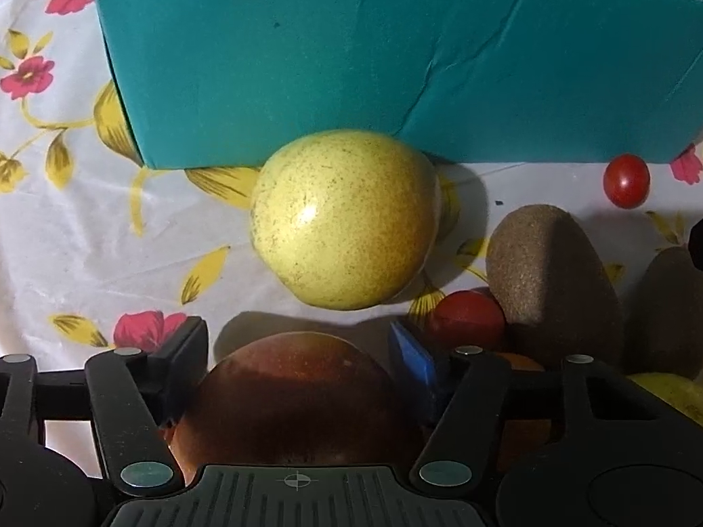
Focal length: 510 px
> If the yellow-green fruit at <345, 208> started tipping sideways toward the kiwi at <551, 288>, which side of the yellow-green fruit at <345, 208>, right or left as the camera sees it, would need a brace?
right
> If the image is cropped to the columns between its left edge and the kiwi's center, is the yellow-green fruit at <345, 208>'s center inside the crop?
yes
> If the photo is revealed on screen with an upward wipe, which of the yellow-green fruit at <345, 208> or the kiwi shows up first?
the kiwi
